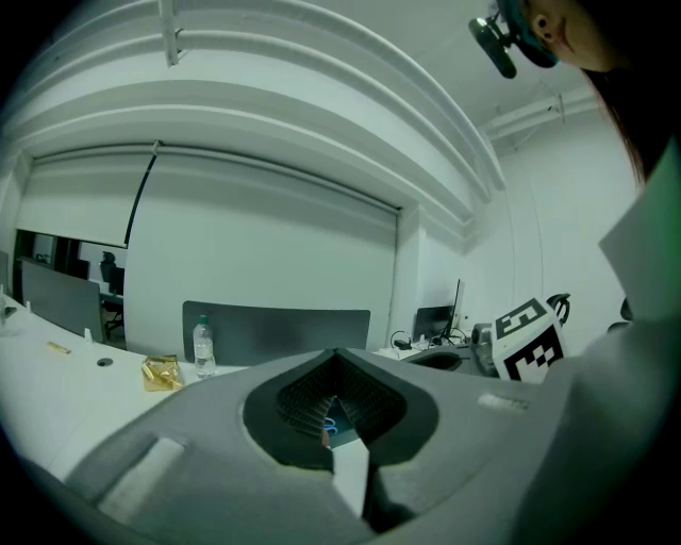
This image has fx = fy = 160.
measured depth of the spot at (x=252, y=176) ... 0.795 meters
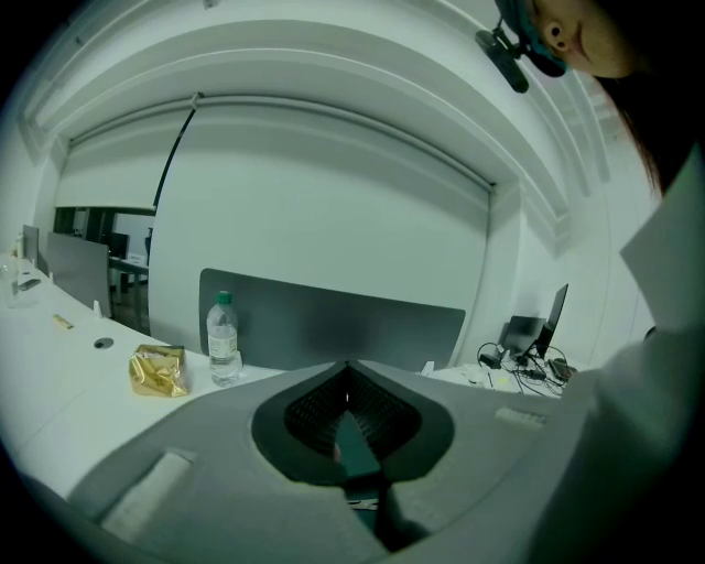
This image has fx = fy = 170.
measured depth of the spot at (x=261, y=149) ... 0.545 meters
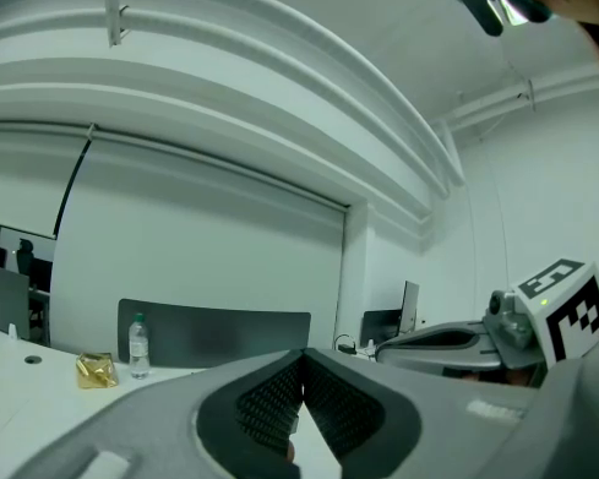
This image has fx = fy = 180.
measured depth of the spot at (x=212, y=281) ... 0.910 meters
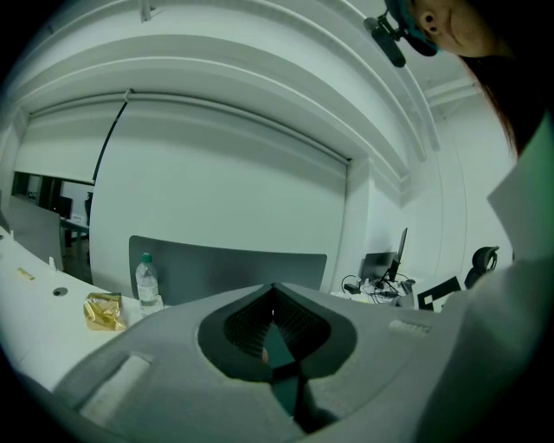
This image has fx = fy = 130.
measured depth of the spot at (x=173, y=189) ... 0.566 meters
